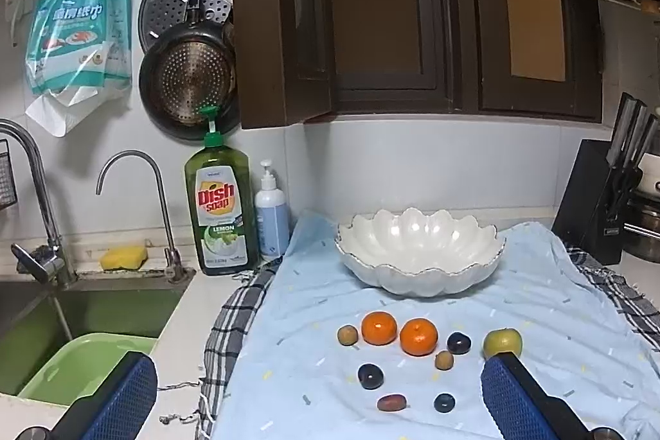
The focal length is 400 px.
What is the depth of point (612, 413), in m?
0.30
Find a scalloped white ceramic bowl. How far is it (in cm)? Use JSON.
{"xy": [411, 253], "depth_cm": 71.7}
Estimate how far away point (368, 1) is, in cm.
76.5
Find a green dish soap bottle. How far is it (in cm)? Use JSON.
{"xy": [218, 184], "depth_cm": 64.0}
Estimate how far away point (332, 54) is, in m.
0.69
